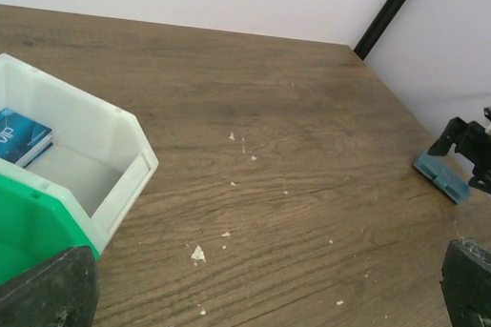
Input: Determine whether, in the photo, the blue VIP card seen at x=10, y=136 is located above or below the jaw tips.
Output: In the photo, the blue VIP card seen at x=10, y=136 is above the jaw tips.
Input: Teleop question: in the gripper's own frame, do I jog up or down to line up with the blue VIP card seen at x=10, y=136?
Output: Move down.
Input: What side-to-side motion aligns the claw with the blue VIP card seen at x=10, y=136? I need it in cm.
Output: Probably 25.5 centimeters to the left.
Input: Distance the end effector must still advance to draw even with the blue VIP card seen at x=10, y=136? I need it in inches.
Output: 10.2 inches more.
